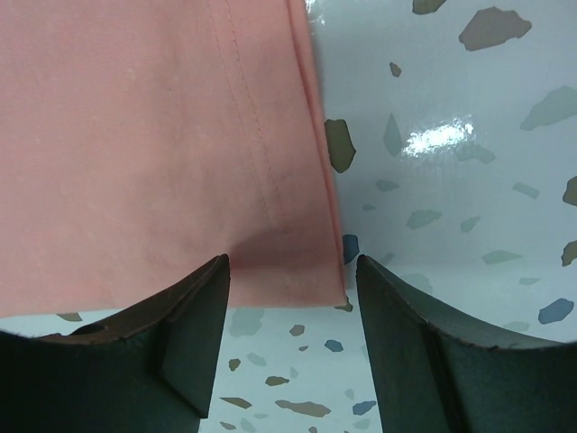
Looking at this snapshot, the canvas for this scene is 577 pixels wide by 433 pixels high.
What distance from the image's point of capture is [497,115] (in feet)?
0.404

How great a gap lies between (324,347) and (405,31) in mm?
143

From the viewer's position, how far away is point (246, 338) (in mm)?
182

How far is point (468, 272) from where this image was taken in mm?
153

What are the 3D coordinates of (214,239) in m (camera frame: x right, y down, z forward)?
(-0.036, 0.008, 0.157)

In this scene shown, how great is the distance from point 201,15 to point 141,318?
98 millimetres

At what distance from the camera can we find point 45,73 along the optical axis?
131 millimetres

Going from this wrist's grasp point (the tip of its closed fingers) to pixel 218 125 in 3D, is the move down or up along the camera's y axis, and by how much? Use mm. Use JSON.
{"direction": "up", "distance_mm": 54}

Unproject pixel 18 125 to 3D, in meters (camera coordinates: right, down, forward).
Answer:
(-0.111, -0.039, 0.141)

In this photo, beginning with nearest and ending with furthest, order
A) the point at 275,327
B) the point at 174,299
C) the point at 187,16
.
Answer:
1. the point at 174,299
2. the point at 187,16
3. the point at 275,327

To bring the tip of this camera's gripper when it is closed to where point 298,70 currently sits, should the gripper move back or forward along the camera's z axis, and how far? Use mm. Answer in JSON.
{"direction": "back", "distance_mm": 27}

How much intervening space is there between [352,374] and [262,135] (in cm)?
13.2

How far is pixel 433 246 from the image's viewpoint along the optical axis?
0.149m

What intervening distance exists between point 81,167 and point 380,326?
0.437 feet

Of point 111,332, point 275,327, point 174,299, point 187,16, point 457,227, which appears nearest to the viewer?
point 111,332

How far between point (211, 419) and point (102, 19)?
0.213 meters

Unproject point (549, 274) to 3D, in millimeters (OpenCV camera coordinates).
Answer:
(108, 22, 149)

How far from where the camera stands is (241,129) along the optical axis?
13.4 cm

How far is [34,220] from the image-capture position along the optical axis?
0.161m

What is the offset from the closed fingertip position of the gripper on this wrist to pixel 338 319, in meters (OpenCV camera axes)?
(0.022, 0.029, 0.021)

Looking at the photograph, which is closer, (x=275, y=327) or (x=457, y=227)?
(x=457, y=227)

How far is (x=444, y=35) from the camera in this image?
0.373ft

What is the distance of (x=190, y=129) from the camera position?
13.5 centimetres

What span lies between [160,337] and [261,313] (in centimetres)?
10.1

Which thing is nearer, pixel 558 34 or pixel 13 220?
pixel 558 34

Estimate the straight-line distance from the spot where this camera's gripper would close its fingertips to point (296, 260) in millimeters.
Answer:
8

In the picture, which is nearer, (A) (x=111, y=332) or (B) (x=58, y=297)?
(A) (x=111, y=332)
